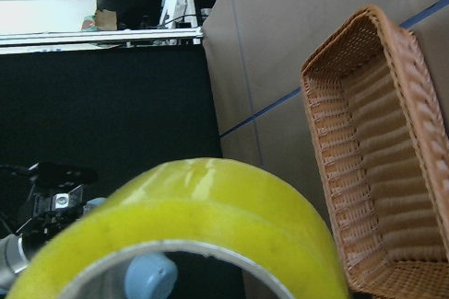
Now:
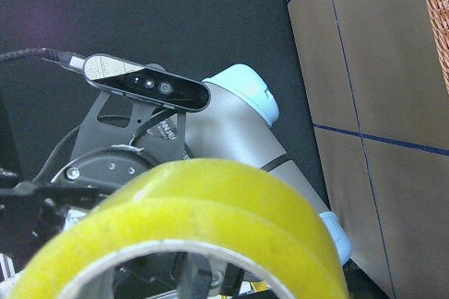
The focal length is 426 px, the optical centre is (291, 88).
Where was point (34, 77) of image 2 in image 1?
out of view
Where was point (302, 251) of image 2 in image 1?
moved
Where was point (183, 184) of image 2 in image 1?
on the gripper
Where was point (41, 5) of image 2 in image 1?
out of view
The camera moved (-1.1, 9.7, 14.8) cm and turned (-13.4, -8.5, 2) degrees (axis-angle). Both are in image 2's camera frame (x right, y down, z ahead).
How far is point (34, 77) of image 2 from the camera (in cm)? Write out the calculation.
In image 1: out of view, so can't triangulate
Depth by eye ≈ 120.7 cm
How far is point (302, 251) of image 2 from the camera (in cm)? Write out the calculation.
In image 1: it moved, so can't triangulate
Depth by eye ≈ 11.1 cm
